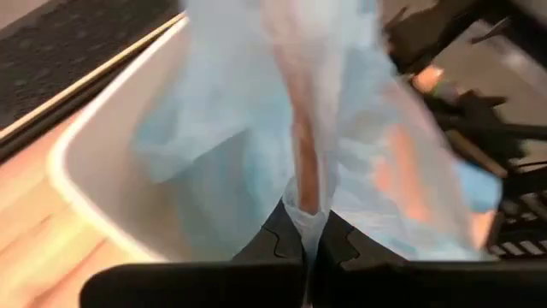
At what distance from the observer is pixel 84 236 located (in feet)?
1.265

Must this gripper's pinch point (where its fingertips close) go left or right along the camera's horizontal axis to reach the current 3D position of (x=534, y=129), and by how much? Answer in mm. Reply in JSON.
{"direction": "right", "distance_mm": 442}

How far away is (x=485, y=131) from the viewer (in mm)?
537

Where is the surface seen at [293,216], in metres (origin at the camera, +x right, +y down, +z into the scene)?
(0.005, 0.017, 0.081)

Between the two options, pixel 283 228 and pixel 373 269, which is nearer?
pixel 373 269

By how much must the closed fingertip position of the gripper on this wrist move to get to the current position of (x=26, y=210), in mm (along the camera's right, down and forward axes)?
(-355, 56, 270)

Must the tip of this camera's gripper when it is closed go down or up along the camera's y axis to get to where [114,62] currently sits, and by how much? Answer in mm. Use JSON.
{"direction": "up", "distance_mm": 179}

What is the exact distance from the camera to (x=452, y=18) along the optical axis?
459 millimetres

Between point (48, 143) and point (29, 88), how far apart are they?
32.1cm

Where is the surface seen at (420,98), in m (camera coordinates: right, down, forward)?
(0.317, -0.127, 0.604)

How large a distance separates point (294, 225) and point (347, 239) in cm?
1.5

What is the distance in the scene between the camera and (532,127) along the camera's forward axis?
48.3 centimetres

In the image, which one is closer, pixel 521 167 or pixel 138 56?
pixel 138 56

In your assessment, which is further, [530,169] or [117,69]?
[530,169]

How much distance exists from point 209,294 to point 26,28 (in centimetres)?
92.2

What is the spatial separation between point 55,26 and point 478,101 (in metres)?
1.023

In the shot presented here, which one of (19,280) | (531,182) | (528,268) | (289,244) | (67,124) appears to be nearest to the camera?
(528,268)

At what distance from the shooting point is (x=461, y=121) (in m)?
0.554

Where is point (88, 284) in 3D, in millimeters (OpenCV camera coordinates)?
(-24, 16, 35)

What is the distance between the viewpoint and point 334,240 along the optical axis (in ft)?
0.220

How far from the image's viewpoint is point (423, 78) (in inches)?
24.86

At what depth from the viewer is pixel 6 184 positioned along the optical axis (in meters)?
0.384

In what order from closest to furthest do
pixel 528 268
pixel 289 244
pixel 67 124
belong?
pixel 528 268 → pixel 289 244 → pixel 67 124

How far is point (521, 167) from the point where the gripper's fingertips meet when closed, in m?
0.706

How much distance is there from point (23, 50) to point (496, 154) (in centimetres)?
110.5

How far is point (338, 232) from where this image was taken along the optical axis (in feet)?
0.232

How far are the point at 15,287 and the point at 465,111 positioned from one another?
81.7 centimetres
